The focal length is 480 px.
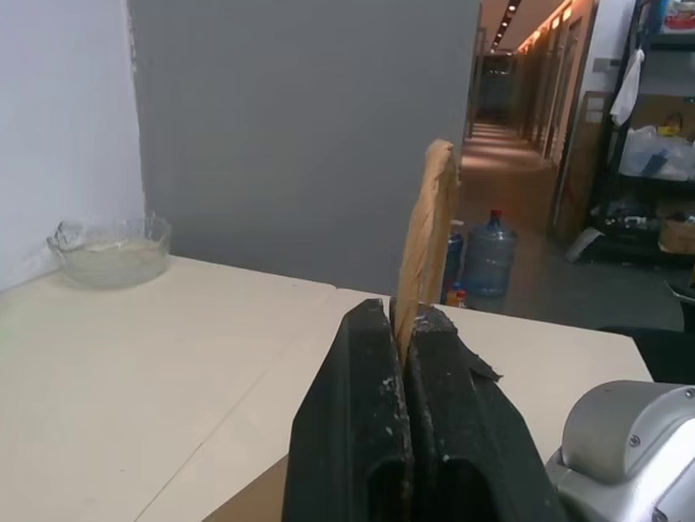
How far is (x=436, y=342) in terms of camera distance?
7.5 cm

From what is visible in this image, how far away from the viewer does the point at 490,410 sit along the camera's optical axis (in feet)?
0.212

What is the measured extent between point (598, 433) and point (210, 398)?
34.2 centimetres

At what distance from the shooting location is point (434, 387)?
66 millimetres

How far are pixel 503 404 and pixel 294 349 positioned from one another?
0.464 metres

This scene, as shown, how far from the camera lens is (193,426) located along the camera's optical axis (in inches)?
15.67

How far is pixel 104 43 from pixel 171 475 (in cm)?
63.7

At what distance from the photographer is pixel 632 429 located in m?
0.166

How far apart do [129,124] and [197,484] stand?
24.35 inches

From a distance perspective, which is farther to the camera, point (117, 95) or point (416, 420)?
point (117, 95)

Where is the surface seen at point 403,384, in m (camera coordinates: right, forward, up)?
(0.008, 0.071, -0.018)

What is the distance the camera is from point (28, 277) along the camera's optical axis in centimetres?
64.9

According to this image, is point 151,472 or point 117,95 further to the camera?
point 117,95

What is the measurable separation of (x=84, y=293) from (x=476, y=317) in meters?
0.510

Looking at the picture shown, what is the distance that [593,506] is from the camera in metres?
0.166

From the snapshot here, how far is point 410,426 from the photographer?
0.213 ft

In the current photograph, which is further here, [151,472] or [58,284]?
[58,284]

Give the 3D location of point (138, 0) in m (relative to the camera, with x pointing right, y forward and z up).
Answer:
(-0.313, 0.722, 0.392)

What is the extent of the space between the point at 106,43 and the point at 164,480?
641 mm

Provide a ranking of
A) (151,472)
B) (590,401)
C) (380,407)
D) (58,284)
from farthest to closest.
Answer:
1. (58,284)
2. (151,472)
3. (590,401)
4. (380,407)

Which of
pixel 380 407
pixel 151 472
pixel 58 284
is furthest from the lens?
pixel 58 284

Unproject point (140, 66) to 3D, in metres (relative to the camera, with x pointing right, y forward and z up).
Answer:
(-0.324, 0.750, 0.305)

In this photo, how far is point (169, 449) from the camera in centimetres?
37.2
